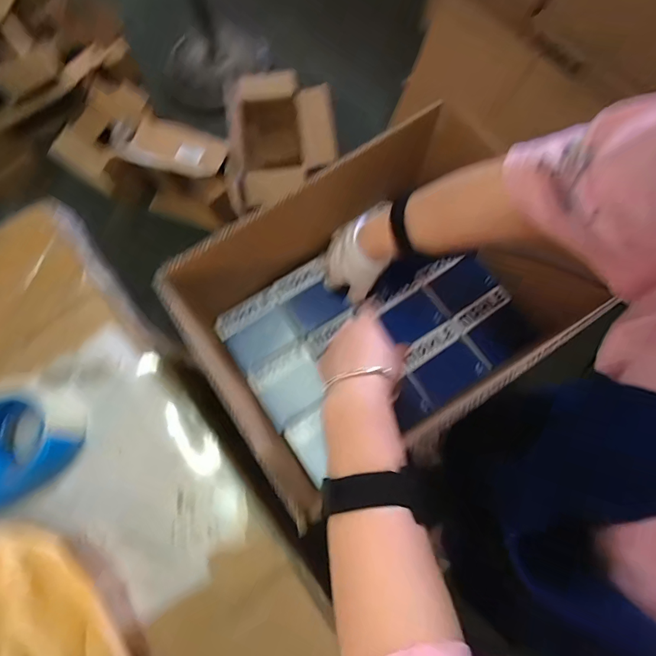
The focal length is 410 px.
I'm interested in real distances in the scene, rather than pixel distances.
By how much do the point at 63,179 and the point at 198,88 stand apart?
0.575 m

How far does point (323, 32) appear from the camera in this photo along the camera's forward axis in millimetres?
1356

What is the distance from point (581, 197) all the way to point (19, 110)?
166.3 cm

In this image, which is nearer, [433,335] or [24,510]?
[24,510]

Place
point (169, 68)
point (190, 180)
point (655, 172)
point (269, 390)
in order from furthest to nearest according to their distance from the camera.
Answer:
point (169, 68)
point (190, 180)
point (269, 390)
point (655, 172)

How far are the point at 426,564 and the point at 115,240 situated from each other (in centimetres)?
162.7

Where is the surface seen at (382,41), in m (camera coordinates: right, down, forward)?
(0.176, -0.932, 1.320)

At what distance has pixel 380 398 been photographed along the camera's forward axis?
293mm

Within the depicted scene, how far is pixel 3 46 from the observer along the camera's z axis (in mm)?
1264

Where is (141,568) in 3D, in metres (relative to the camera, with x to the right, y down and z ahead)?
(-0.200, 0.257, 0.434)

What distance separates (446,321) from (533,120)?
99.1 cm

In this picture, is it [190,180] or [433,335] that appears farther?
[190,180]

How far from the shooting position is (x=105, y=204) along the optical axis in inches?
58.66

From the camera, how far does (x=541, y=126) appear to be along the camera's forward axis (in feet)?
4.068

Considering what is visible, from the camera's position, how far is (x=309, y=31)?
4.465 ft

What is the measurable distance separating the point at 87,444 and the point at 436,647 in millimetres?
417

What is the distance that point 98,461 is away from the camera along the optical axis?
1.511 feet

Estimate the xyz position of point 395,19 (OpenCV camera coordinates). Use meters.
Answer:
(0.199, -0.915, 1.204)

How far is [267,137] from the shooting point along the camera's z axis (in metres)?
1.291

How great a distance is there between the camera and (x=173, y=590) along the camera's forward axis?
0.422 m

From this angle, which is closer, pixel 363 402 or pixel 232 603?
pixel 363 402

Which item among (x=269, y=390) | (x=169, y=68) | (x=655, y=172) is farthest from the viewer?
(x=169, y=68)

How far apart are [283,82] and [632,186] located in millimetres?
1265
